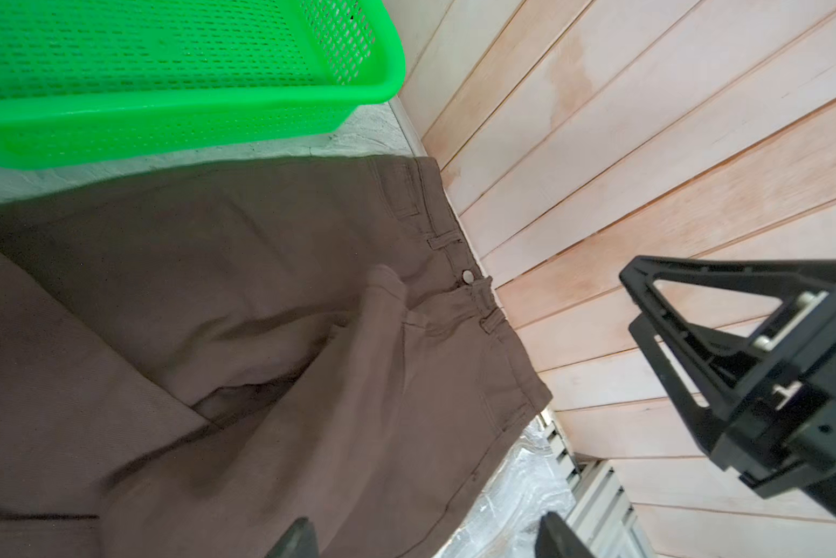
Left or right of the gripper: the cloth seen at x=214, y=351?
Left.

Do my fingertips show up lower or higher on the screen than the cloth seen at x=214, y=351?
Lower.

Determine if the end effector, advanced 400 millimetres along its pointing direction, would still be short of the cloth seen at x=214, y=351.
No.

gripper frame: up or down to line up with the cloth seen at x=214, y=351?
Down.

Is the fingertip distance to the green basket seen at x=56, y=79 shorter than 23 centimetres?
No.

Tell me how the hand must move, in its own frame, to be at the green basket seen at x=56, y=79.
Left: 284 millimetres / up: 125 millimetres / forward: 279 millimetres.

